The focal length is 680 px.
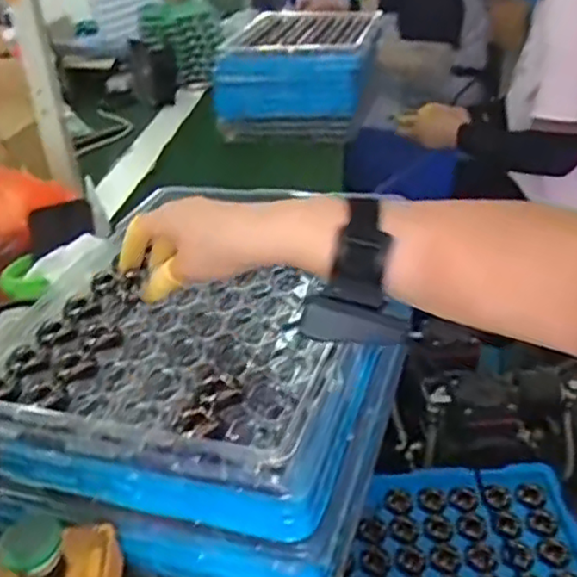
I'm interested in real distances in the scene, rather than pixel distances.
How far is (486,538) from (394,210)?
494mm

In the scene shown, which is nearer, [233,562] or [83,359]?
[233,562]

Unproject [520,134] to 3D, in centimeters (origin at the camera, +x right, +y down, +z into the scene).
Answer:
(40.9, -27.2, 122.8)

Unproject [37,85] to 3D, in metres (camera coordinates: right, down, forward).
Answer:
(-0.327, -0.264, 0.866)

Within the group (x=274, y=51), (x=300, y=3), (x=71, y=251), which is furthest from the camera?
(x=300, y=3)

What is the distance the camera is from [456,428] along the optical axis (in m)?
0.931

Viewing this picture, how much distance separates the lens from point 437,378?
3.498 feet

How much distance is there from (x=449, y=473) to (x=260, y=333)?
41.7 centimetres

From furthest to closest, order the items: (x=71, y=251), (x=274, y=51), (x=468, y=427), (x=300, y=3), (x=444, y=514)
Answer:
(x=300, y=3)
(x=274, y=51)
(x=468, y=427)
(x=444, y=514)
(x=71, y=251)

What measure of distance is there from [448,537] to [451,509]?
3.9 cm

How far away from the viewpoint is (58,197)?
0.820m

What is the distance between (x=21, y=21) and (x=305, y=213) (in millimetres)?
597

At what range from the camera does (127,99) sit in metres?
1.621

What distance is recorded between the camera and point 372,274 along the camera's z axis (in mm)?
428

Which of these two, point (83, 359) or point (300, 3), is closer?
point (83, 359)

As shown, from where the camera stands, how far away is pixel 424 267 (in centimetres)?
41.9

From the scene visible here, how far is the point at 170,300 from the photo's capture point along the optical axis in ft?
1.830

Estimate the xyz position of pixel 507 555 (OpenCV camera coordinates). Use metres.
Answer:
(0.236, 0.288, 0.746)

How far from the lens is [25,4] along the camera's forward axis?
31.80 inches

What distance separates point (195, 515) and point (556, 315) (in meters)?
0.247

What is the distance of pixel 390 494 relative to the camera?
32.49 inches

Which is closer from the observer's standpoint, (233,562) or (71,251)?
(233,562)
